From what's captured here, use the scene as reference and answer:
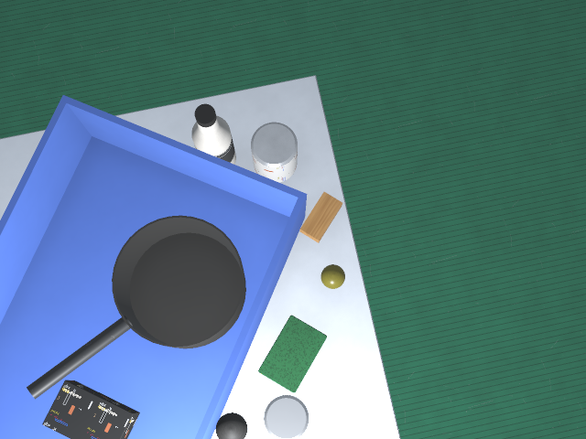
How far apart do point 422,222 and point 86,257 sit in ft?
3.553

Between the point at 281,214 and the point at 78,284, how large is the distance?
355 millimetres

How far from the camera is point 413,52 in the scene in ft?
7.601

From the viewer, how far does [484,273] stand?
2.192 metres

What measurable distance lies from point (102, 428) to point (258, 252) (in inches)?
14.57

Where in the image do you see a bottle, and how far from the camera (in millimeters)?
[212, 134], 1246 millimeters

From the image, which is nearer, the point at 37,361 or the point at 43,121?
the point at 37,361

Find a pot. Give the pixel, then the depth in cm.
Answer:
(168,291), 136.9 cm

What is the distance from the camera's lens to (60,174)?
1357 millimetres

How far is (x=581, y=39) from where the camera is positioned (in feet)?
7.632

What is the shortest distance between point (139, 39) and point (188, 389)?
1275mm

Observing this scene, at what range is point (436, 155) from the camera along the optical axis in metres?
2.257

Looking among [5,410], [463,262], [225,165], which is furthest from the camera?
[463,262]

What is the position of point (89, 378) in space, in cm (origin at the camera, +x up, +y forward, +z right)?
(-25.6, 134.4, -32.8)

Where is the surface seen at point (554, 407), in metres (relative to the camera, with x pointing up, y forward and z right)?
(-0.478, 2.123, 0.665)

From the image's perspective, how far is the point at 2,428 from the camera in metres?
1.328

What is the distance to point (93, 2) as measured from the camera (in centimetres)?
234.4

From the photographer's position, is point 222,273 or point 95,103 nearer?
point 222,273

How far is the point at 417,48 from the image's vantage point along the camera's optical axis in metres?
2.320
